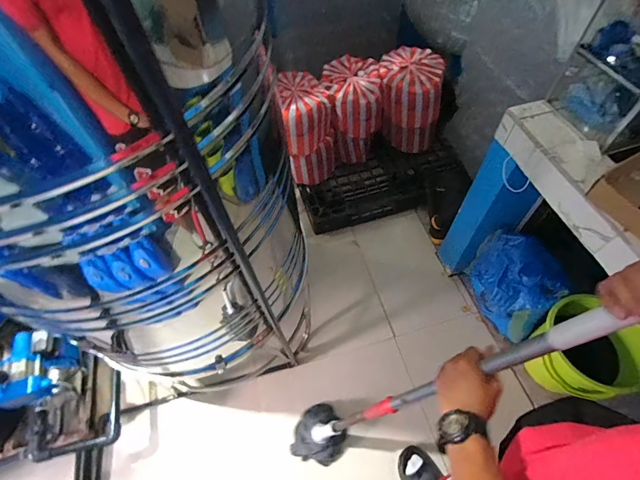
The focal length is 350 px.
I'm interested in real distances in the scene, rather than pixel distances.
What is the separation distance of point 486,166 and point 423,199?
575 mm

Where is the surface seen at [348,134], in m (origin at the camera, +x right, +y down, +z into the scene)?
(0.139, -0.520, 1.719)

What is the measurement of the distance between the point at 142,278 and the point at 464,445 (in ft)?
2.110

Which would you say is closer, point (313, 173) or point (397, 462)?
point (397, 462)

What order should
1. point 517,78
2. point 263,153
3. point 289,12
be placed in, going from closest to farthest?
point 263,153 < point 517,78 < point 289,12

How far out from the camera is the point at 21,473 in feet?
4.314

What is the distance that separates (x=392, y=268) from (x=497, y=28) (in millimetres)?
1051

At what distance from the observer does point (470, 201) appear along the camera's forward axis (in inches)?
53.31

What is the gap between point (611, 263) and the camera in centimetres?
80.6

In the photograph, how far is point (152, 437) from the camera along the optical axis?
1.298 metres

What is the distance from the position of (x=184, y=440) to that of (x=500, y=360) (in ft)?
4.206

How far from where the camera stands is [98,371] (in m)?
1.334

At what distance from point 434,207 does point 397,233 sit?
22.8cm

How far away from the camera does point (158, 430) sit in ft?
4.331

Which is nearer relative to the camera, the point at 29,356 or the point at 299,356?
the point at 29,356

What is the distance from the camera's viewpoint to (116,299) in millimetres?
676

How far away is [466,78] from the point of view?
5.032 ft

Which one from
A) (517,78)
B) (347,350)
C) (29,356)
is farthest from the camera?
(347,350)

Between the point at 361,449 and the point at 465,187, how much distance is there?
126.5 centimetres

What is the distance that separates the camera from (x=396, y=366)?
145.3 cm

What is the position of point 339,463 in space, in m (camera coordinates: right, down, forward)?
(0.071, 0.809, 1.269)

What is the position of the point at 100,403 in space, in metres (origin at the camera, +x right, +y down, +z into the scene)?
(-0.830, 0.617, 1.326)

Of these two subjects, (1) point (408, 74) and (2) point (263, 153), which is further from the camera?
(1) point (408, 74)
